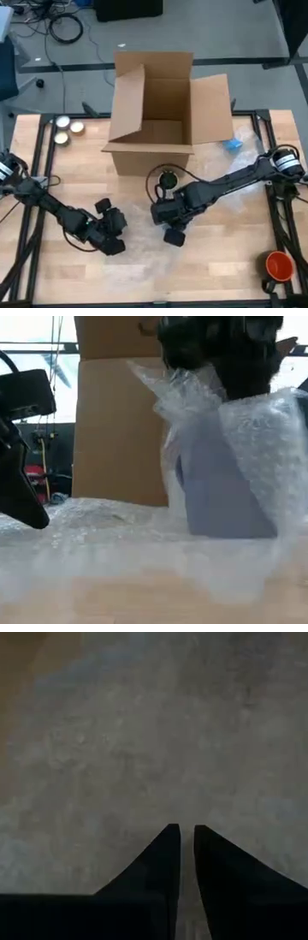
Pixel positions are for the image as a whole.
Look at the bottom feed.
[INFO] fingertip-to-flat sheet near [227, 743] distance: 5 centimeters
